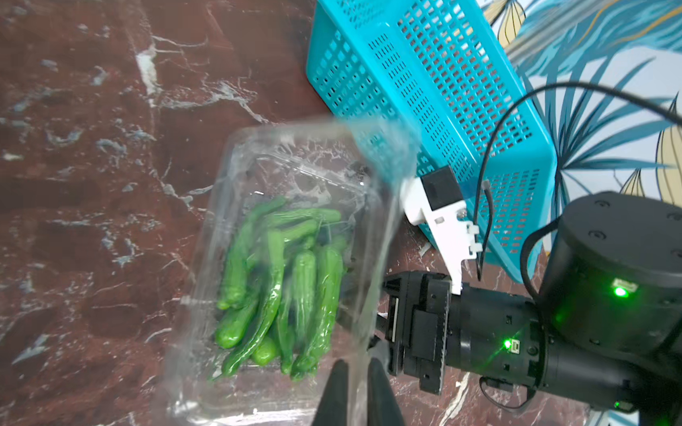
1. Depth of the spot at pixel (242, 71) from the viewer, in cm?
27.7 cm
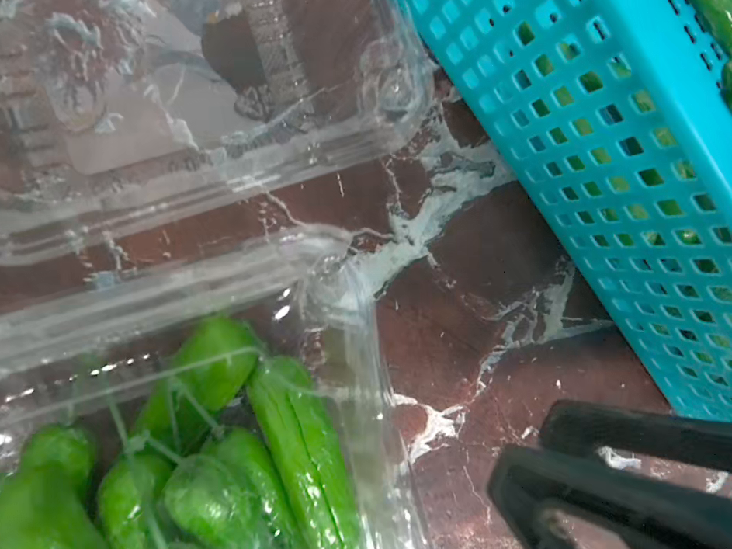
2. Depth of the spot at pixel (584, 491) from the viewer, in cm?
11.2 cm
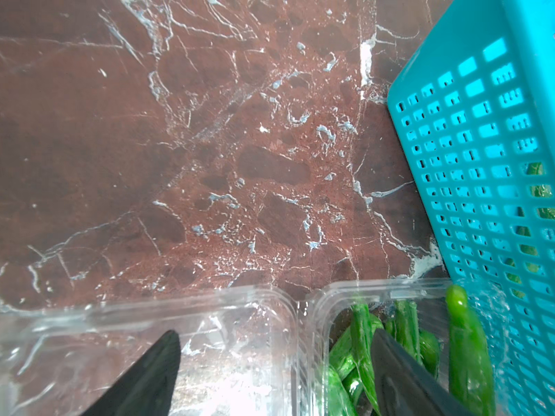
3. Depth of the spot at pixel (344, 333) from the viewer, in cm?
16.6 cm
